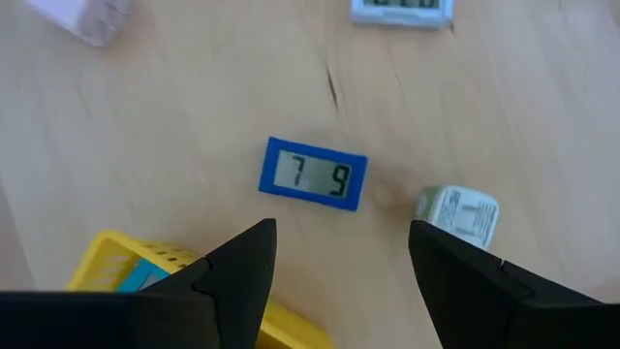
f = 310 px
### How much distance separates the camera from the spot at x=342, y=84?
204 mm.

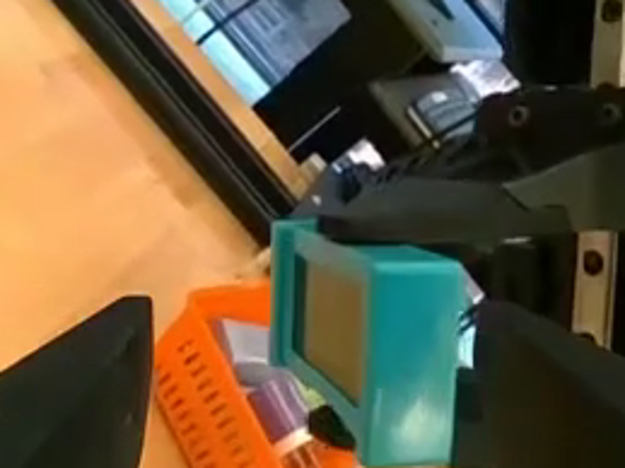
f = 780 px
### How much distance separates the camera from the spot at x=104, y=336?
89 mm.

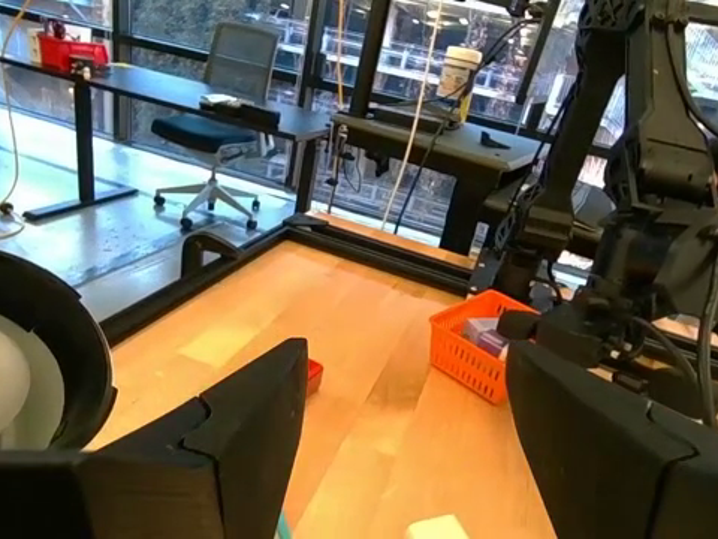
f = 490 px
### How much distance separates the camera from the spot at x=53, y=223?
2475 mm.

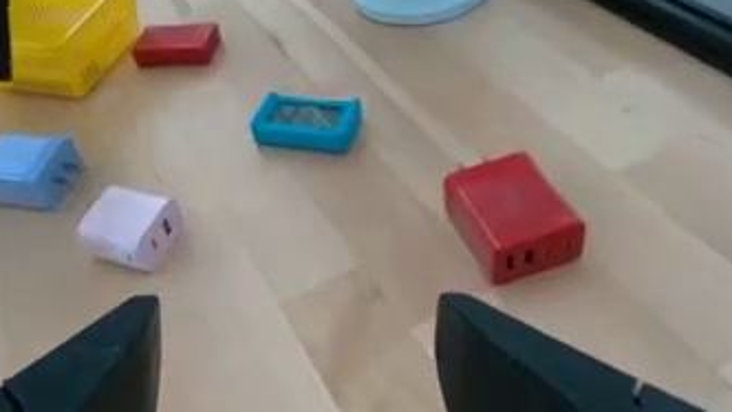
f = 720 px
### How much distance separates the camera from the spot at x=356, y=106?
445 mm.

